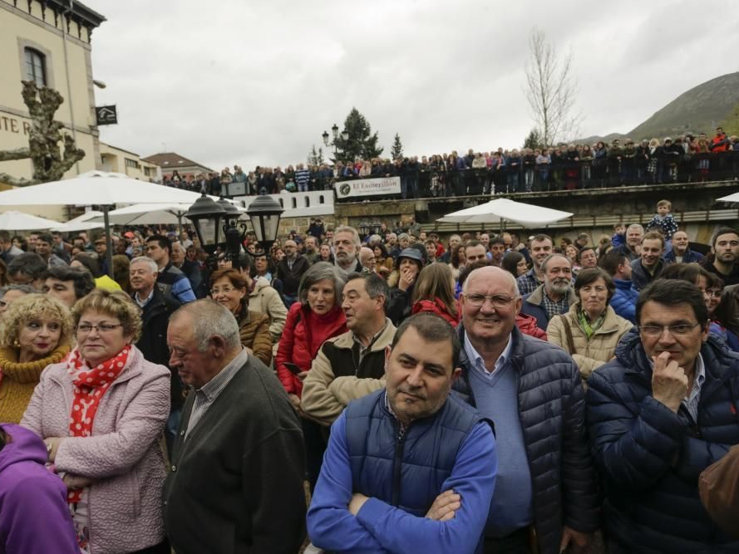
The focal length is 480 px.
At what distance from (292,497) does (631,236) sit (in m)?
7.02

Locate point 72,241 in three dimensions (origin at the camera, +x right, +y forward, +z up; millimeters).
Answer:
(-9316, 14771, 1123)

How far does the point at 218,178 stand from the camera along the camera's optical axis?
2024 cm

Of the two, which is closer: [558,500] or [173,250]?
[558,500]

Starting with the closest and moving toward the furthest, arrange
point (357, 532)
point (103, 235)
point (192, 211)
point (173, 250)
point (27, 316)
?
point (357, 532)
point (27, 316)
point (192, 211)
point (173, 250)
point (103, 235)

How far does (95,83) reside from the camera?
2313 centimetres

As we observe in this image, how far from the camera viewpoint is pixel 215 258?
174 inches

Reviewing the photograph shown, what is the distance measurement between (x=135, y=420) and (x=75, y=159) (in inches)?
478

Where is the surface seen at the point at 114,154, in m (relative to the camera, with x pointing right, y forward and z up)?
(-18.43, 34.07, 8.88)

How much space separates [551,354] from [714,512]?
997 mm

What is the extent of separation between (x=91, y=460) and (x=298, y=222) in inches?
731

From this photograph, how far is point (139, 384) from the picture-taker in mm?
2300

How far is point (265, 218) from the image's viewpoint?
456 cm

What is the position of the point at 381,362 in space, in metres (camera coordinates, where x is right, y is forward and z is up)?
(0.07, 2.86, -0.51)

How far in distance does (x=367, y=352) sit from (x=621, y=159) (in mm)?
17365

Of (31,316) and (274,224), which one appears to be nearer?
(31,316)

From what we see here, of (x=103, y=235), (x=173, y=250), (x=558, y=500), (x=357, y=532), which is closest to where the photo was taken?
(x=357, y=532)

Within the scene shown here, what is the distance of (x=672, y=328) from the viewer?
2.05 meters

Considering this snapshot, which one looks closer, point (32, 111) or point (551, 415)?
point (551, 415)

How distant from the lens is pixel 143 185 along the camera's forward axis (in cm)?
584

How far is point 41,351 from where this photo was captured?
8.97 feet

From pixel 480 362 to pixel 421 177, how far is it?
57.8ft

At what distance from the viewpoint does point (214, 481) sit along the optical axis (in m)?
1.94
